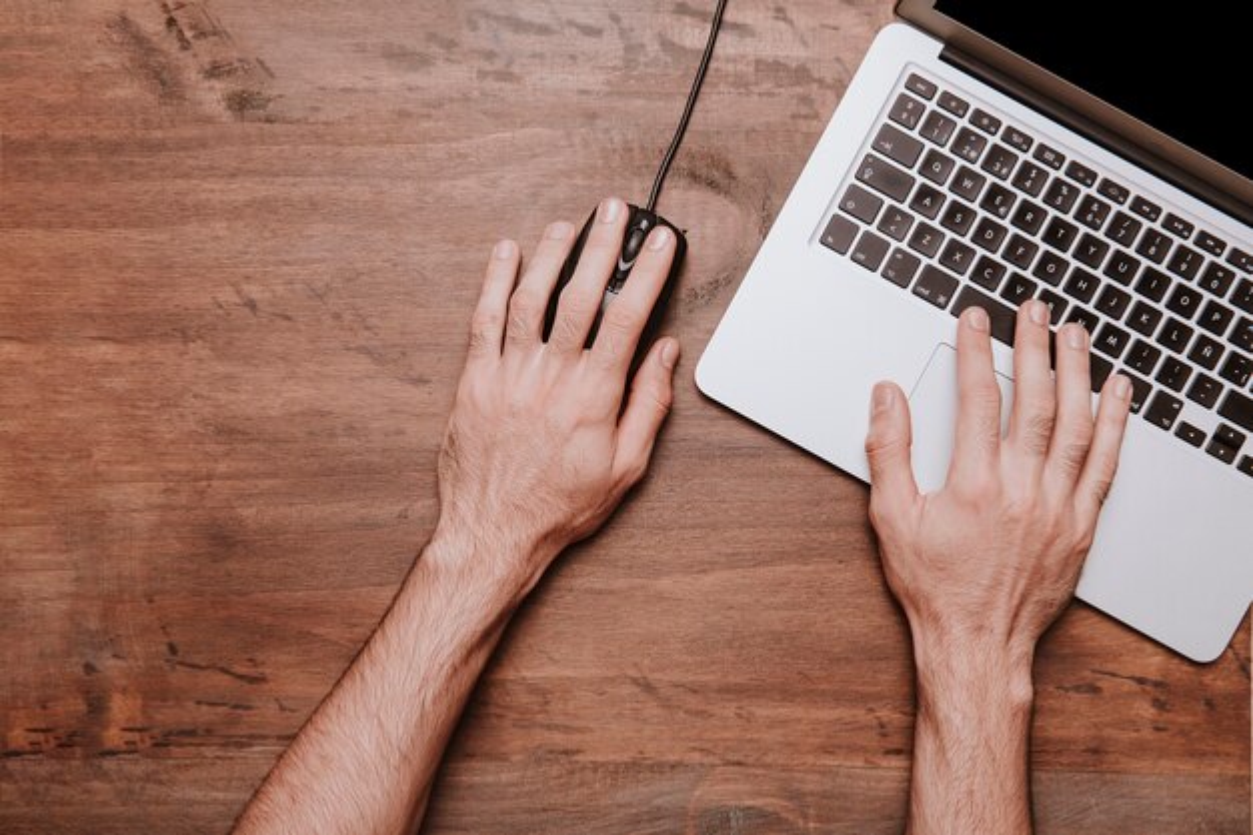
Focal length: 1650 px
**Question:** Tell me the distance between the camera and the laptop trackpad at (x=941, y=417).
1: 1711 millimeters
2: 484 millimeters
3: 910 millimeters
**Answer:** 3

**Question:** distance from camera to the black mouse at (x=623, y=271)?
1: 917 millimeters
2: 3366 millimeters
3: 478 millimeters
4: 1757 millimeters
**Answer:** 1

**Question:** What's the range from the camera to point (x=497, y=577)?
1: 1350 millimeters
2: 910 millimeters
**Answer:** 2

